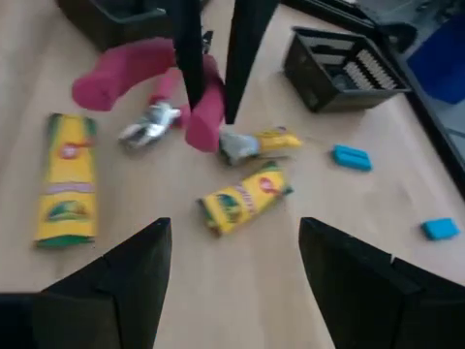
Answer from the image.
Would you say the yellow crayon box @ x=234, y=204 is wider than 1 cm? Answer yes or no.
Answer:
yes
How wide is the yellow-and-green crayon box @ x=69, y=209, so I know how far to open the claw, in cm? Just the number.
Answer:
3.4
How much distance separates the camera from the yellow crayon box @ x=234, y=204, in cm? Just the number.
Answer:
25.1
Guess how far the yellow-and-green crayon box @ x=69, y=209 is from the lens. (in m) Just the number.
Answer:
0.200
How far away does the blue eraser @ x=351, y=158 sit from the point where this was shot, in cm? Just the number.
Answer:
36.4
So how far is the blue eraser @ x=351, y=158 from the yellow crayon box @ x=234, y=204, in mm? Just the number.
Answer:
189
